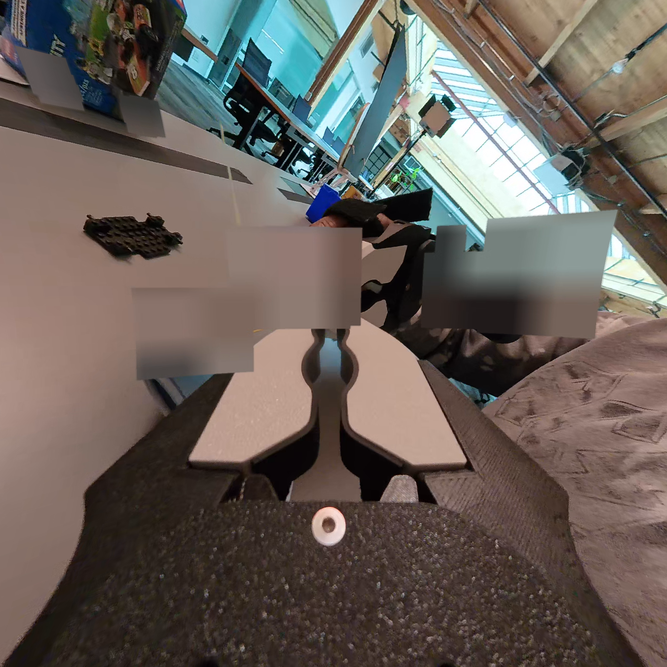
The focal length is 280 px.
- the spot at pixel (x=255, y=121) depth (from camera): 2.88 metres
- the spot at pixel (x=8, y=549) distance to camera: 0.11 metres
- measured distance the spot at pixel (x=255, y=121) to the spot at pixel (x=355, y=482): 3.60 metres
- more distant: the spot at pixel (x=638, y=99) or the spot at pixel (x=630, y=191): the spot at pixel (x=630, y=191)
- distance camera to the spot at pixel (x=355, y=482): 0.26 metres
